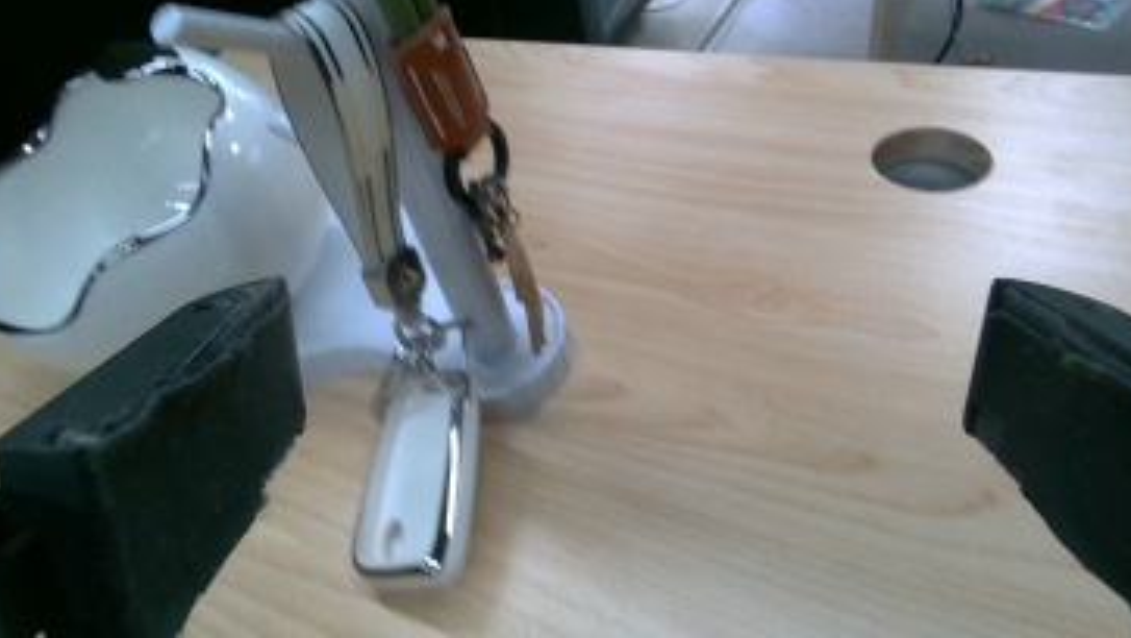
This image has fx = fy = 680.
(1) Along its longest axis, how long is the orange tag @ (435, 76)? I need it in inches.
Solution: Probably 1.3in.
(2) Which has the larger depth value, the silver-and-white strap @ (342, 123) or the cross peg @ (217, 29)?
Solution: The silver-and-white strap sits farther back.
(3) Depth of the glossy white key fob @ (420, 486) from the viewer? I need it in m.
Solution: Looks like 0.201m.
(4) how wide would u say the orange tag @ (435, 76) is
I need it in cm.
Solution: Around 2.0cm, I'd say.
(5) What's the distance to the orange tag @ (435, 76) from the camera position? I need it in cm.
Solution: Maybe 17.2cm.
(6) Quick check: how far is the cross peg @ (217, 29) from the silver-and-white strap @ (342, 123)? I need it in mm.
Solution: 36mm or so.
